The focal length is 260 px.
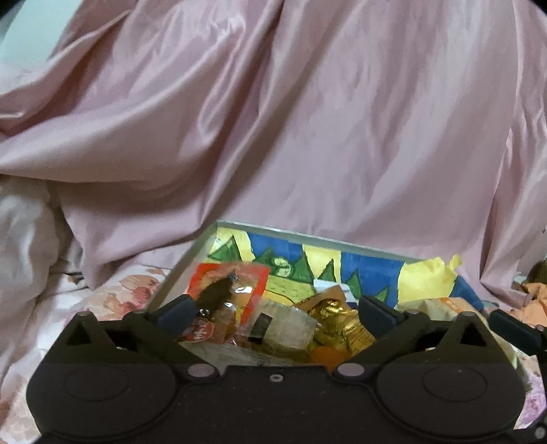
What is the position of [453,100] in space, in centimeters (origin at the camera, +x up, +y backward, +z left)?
(21.0, -28.6, -27.7)

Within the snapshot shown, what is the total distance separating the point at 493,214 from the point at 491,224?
0.024 m

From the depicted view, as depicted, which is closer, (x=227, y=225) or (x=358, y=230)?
(x=227, y=225)

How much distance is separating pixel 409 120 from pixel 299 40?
204mm

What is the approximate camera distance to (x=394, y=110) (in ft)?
1.097

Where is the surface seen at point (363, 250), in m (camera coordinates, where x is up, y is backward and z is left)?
(-0.022, -0.331, -0.118)

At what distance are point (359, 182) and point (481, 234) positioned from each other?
360 mm

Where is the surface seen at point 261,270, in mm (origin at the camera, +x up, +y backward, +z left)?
(-38, -275, 17)

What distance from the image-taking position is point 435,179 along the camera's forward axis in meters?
0.365

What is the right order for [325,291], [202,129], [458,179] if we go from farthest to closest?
1. [458,179]
2. [202,129]
3. [325,291]

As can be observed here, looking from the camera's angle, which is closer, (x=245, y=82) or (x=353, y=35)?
(x=245, y=82)

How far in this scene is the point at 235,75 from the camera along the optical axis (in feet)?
0.811

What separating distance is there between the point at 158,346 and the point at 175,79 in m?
0.251

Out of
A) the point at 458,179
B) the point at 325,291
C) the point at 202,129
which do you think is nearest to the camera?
the point at 325,291

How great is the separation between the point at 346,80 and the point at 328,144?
0.118m

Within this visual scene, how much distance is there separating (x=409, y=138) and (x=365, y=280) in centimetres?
22.8

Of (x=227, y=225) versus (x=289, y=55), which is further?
(x=227, y=225)

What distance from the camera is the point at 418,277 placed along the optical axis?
0.315 m

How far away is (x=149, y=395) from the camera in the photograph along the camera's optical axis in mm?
44

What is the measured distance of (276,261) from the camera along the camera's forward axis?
1.052 ft

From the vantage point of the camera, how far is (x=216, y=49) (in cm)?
23.2

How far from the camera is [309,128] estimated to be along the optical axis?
382 millimetres

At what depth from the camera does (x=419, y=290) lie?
30.4 cm
